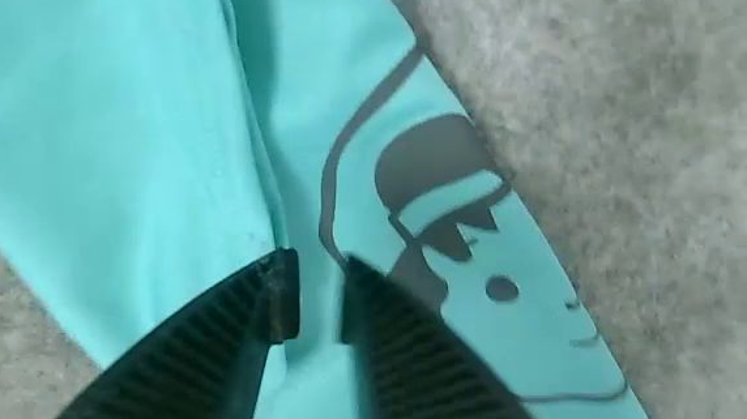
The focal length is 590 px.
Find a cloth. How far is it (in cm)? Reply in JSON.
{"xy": [127, 81], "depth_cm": 14.6}
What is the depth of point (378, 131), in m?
0.15
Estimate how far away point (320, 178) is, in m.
0.16
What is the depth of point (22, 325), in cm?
17.6
